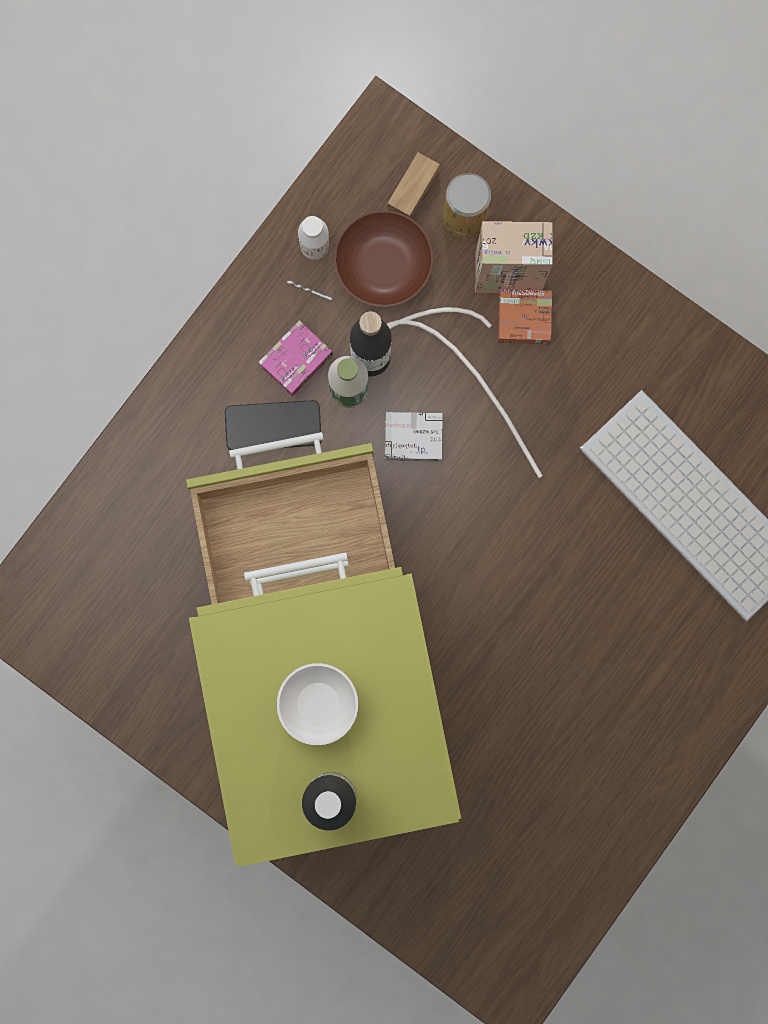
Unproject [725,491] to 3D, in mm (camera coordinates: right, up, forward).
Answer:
(513, 31, 2473)

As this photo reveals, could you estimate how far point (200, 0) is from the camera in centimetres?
326.5

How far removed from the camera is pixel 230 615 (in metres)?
2.068

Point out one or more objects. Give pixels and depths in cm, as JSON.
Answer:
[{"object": "keyboard", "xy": [686, 500], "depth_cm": 246.8}]

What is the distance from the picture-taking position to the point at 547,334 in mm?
2483

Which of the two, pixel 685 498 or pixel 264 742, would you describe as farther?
pixel 685 498

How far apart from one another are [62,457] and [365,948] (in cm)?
108.8

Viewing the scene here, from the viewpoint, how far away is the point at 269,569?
212.2 cm

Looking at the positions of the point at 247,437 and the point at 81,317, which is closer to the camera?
the point at 247,437

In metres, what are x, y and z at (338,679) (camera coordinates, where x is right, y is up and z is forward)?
(-0.056, -0.208, 2.043)

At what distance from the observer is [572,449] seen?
2.493 m

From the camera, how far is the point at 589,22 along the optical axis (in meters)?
3.264

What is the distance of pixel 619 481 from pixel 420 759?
2.078ft

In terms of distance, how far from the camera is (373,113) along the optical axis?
2553mm

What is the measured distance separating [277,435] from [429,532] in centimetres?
27.2

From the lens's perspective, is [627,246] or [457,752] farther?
[627,246]

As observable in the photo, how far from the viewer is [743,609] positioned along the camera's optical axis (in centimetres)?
245.3

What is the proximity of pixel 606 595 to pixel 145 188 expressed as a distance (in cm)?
133.4
